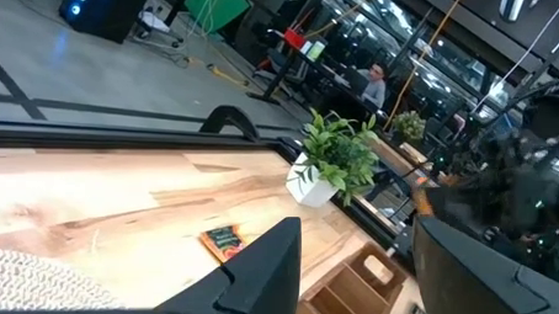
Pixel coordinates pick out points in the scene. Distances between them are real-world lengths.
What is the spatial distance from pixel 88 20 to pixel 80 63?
2.006ft

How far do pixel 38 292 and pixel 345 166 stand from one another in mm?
459

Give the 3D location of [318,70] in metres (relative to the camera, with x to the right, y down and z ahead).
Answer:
(0.373, -0.808, 3.759)

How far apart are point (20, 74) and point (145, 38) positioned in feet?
5.593

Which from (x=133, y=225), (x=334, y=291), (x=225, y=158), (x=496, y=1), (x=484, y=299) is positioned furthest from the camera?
(x=496, y=1)

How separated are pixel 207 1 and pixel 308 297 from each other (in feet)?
12.707

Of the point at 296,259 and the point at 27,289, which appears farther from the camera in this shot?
the point at 27,289

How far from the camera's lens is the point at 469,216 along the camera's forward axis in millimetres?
440

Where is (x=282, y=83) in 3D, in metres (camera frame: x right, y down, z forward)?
(0.041, -0.707, 3.882)

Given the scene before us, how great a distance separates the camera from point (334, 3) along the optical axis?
3766mm

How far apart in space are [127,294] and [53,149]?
0.588 feet

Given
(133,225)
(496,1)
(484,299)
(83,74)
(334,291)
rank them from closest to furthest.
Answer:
(484,299), (133,225), (334,291), (83,74), (496,1)

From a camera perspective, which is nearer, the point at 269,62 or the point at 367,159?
the point at 367,159

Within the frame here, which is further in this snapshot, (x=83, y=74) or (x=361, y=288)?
(x=83, y=74)

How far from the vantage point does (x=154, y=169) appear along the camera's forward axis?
0.489 m

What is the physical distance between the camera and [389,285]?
0.510 m

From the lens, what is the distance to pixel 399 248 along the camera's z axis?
0.720 m

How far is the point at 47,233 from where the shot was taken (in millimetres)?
320

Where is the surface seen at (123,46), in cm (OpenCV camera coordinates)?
(-126.2, -90.6, 344.0)

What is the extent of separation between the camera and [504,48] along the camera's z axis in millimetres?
3356

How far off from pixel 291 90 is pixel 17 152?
3569mm

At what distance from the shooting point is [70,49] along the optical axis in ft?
9.149

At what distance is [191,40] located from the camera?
4039 mm
